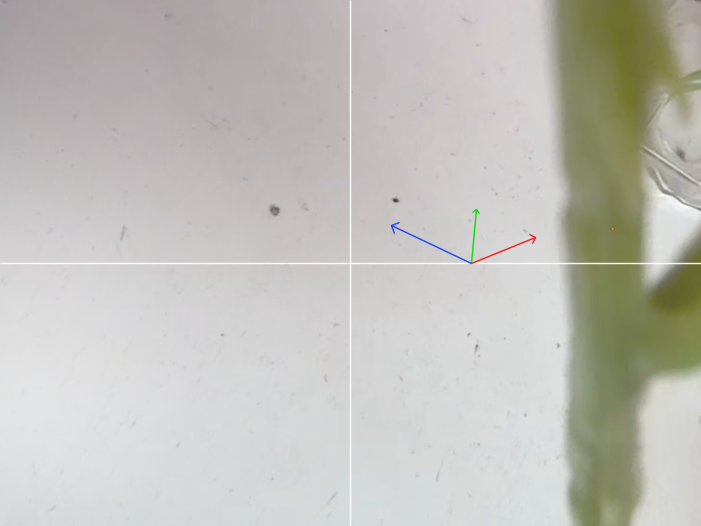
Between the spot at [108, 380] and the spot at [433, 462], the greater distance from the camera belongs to the spot at [433, 462].
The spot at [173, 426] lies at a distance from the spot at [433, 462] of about 75 millimetres.
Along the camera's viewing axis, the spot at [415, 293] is 212 millimetres out.
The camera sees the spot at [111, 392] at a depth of 183 millimetres.
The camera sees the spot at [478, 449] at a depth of 224 millimetres.
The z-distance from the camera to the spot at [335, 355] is 203 millimetres.
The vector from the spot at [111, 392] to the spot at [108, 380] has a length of 3 millimetres.
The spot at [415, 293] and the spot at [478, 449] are 55 millimetres apart.
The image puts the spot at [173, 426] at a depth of 188 millimetres.
